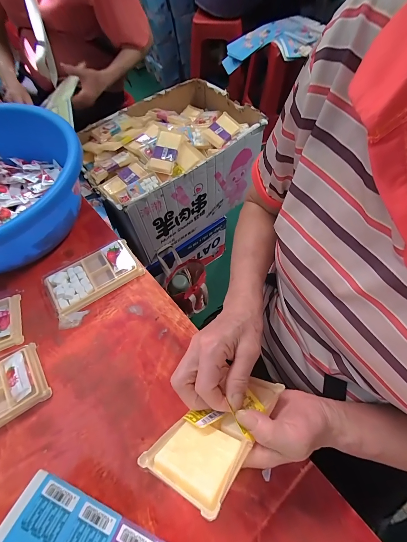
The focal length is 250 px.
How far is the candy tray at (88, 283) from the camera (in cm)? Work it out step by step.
Opposite edges: (51, 299), (134, 255)
Physical size ≈ 14.6 cm
Size in the image = √((134 − 51)² + (299 − 255)²) = 94 px
Distance from the camera = focal length × physical size ÷ size in the image = 250 × 14.6 ÷ 94 = 38.8 cm
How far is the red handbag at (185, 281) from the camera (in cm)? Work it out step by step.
Opposite edges: (173, 247), (187, 316)
Physical size ≈ 26.4 cm
Size in the image = √((187 − 173)² + (316 − 247)²) = 70 px
Distance from the camera = focal length × physical size ÷ size in the image = 250 × 26.4 ÷ 70 = 94.3 cm
